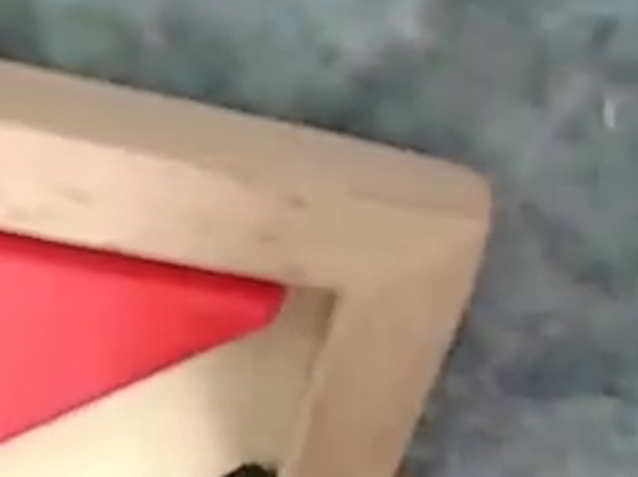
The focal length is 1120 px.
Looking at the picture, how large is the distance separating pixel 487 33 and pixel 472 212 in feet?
0.049

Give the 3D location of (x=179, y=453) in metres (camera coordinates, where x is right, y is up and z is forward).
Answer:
(-0.016, -0.024, 0.127)

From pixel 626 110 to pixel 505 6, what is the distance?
0.050 ft

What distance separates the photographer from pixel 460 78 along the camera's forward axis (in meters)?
0.098

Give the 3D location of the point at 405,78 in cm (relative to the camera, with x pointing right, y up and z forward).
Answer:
(0.7, 1.4, 9.8)

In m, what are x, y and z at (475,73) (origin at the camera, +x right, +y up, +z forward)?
(0.013, 0.014, 0.098)

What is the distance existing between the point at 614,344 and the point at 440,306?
2.4 centimetres

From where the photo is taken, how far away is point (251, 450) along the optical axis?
0.409 ft

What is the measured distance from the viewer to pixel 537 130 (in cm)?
10.1

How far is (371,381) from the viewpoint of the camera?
0.110 metres

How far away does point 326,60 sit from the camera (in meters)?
0.098

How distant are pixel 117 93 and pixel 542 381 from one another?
0.055 metres

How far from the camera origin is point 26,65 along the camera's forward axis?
0.099m

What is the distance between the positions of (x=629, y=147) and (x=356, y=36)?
0.027 metres

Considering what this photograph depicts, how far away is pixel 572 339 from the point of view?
0.116 metres

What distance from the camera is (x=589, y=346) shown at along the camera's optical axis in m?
0.117

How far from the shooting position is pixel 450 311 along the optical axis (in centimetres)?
10.4

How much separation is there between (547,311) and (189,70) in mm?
43
